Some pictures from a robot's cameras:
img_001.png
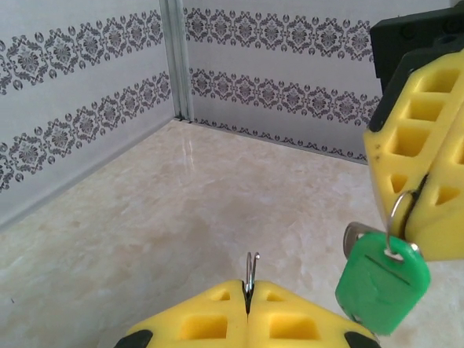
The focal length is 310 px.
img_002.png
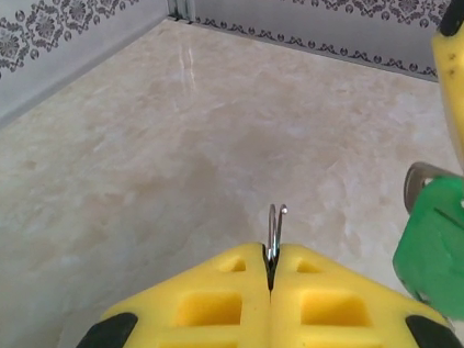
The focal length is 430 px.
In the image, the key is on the right.
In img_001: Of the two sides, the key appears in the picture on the right.
